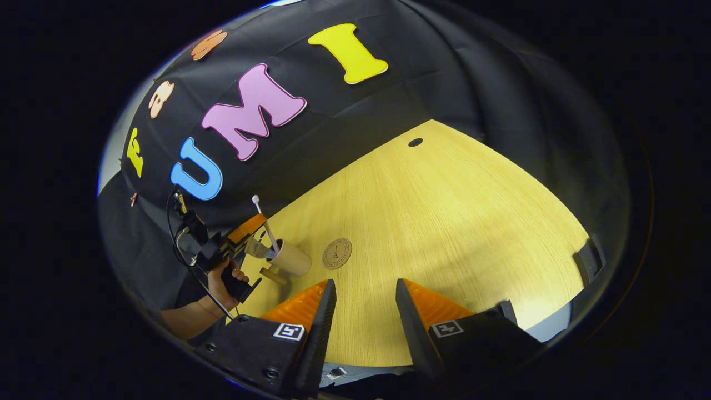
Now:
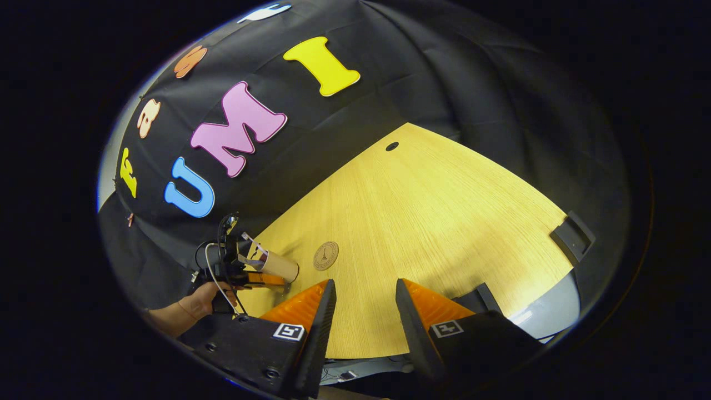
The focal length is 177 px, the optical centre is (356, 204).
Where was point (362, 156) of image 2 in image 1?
[383, 149]
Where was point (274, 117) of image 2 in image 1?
[292, 101]
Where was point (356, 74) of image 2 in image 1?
[384, 64]
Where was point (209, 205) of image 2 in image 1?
[215, 188]
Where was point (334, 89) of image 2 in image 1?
[359, 77]
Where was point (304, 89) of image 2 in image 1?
[327, 75]
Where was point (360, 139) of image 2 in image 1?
[381, 131]
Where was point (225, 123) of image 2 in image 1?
[240, 105]
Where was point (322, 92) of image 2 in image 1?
[346, 79]
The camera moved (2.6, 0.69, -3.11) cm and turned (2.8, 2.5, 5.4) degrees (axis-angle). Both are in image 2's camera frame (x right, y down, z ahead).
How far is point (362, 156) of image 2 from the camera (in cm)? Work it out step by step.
Match in image 1: (383, 149)
Lens distortion: too large to triangulate
Depth by eye: about 68.2 cm
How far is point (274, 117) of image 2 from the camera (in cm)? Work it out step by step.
Match in image 1: (292, 101)
Lens distortion: too large to triangulate
Depth by eye: about 52.9 cm
